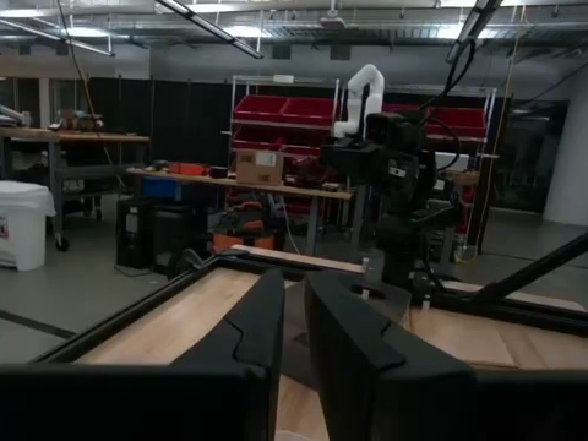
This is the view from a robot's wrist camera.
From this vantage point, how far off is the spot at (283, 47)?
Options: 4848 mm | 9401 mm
4848 mm
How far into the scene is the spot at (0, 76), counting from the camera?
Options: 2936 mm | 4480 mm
4480 mm
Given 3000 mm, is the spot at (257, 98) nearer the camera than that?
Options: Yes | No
No
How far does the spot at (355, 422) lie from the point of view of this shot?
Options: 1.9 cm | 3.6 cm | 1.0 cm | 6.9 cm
6.9 cm
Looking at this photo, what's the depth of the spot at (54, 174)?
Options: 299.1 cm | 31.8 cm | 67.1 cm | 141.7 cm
299.1 cm
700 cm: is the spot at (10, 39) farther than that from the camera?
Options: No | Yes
No
